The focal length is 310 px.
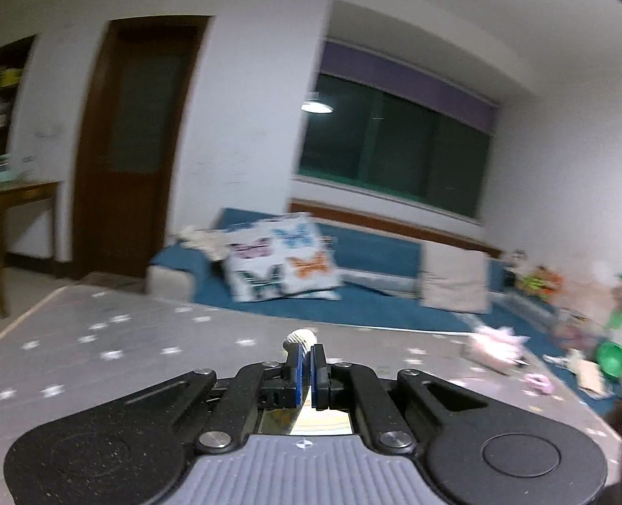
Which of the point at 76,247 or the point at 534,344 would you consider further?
the point at 76,247

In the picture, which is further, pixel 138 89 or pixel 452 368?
pixel 138 89

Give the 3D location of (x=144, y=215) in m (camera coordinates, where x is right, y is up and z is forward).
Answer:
(-1.229, 0.296, 2.050)

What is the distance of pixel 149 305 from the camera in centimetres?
56.5

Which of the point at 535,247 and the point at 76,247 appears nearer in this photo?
the point at 76,247

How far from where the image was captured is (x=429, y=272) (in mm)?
2030

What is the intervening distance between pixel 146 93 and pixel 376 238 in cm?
203.7

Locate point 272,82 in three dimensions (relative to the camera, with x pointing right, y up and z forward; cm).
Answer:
(-25.2, 114.0, 183.9)

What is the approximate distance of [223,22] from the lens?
1.659 m

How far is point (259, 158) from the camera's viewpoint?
196.4 centimetres

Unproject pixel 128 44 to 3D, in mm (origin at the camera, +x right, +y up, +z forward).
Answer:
(-1424, 1694, 1725)

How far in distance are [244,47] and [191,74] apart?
400 millimetres

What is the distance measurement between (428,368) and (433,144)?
278.6cm

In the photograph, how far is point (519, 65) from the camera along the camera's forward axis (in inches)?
77.16

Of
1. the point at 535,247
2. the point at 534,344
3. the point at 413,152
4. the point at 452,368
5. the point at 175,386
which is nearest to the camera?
the point at 175,386

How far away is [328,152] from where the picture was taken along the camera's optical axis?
2673mm

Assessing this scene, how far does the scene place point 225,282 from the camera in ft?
5.213

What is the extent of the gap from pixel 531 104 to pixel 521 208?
3.565 ft

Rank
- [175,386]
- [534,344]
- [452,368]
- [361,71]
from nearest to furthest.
[175,386] < [452,368] < [534,344] < [361,71]

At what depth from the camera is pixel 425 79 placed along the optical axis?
2597 mm

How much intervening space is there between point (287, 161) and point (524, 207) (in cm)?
212.2

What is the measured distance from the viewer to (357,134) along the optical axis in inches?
105.33

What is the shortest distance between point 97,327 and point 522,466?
57.8cm
